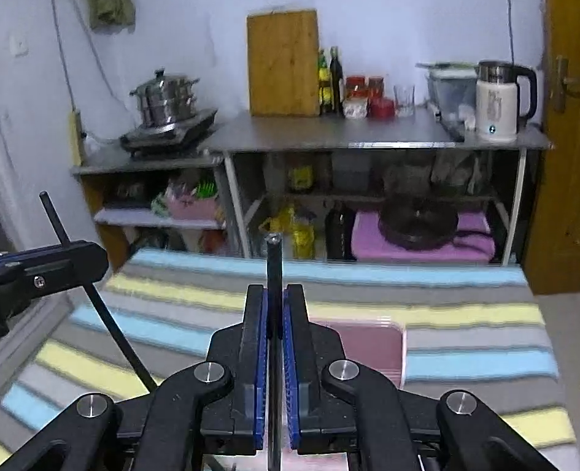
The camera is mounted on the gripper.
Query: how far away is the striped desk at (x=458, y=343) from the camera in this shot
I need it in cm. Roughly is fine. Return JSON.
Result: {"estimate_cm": 45}
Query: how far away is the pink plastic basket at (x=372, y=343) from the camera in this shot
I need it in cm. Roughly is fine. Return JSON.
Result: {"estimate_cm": 34}
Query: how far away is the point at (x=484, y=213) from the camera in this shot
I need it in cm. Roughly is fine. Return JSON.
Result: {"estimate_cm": 139}
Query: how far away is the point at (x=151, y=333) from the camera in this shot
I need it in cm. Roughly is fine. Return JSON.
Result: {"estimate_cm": 53}
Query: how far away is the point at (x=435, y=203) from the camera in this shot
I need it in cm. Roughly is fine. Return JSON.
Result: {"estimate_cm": 134}
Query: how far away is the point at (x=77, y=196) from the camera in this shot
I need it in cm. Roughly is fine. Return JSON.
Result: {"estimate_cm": 147}
